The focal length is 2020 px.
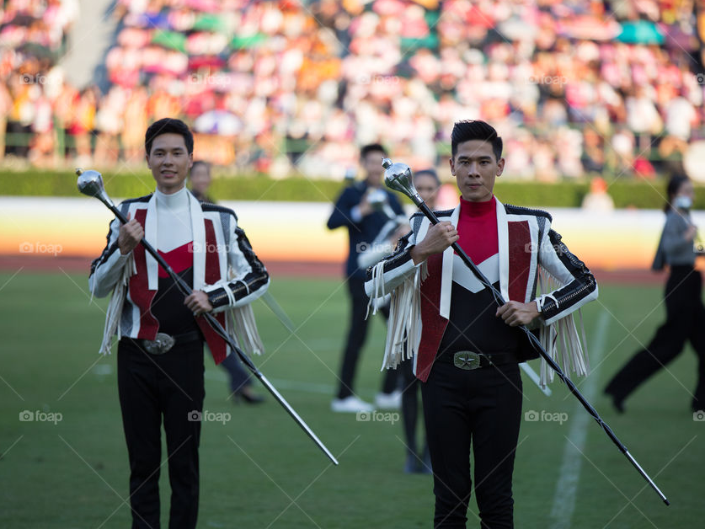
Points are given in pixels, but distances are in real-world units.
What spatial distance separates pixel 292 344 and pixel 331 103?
2139 centimetres

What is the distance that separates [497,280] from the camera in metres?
7.41

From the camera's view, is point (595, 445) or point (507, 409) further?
point (595, 445)

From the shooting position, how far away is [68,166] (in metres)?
40.7

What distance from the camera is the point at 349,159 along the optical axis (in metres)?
41.1

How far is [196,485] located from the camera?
27.4 ft

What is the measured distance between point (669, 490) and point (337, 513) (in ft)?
6.90

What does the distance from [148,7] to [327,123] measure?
22.1 feet

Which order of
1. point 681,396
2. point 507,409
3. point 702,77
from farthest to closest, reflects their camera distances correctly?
1. point 702,77
2. point 681,396
3. point 507,409

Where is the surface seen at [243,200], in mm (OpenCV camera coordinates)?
(-2088, -1212, 38448)

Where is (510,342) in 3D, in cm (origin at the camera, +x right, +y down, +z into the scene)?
(59, 29, 749)

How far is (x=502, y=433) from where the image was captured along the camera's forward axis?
736 cm

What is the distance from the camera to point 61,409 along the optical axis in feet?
49.8

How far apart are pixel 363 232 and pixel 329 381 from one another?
3.01 meters

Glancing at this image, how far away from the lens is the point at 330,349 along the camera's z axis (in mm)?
21172

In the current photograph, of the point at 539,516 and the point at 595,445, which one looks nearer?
the point at 539,516

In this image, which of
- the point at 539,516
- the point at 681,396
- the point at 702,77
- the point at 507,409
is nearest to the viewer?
the point at 507,409

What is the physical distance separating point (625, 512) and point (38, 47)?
35502 millimetres

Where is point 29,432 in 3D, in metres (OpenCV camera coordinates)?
(-2.20, 1.15, 13.77)

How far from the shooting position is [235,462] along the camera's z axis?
1254 centimetres

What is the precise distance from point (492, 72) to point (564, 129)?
242 centimetres

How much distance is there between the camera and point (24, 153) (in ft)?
138
